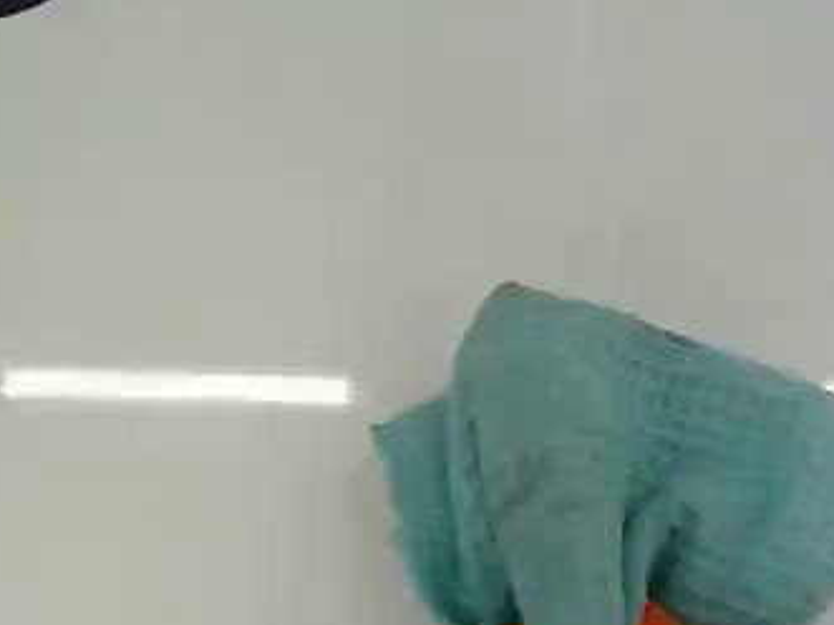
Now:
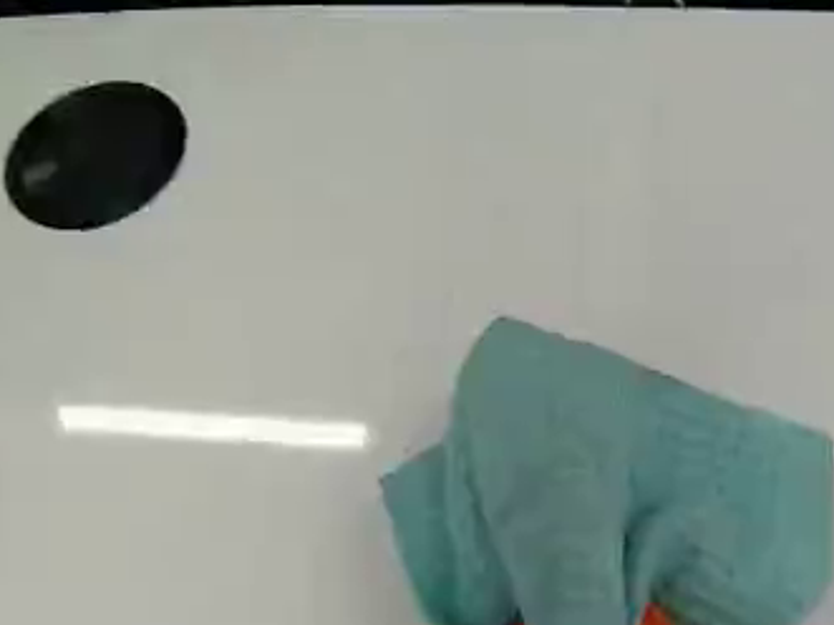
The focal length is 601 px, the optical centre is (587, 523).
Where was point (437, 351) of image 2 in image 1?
[361, 110]
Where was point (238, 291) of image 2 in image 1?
[154, 61]
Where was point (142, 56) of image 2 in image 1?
out of view
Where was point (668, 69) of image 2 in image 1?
out of view
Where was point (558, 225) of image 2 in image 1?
out of view
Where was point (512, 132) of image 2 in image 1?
out of view
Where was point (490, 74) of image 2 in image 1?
out of view
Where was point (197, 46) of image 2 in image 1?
out of view
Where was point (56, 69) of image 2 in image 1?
out of view
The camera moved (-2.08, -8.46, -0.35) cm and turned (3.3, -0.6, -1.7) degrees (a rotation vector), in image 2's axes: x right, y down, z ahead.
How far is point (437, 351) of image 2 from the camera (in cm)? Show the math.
Match in image 1: (361, 110)
Lens distortion: small
With the camera's turn undone = (361, 110) rotated by (-3.3, 0.6, 1.7) degrees = (388, 154)
Parallax in y = 154 - 351 = -197 px
Pixels from centre = 154 - 523 = -369 px
Depth = (focal length × move down - pixels from centre × move ahead) / parallax = (601 × (-8.46) - (-369) × (-0.35)) / (-197) = (-5084.46 - 129.15) / (-197) = -5213.61 / (-197) = 26.5 cm
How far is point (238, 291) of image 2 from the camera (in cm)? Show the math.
Match in image 1: (154, 61)
Lens distortion: too large to triangulate
Estimated depth ≈ 26.9 cm
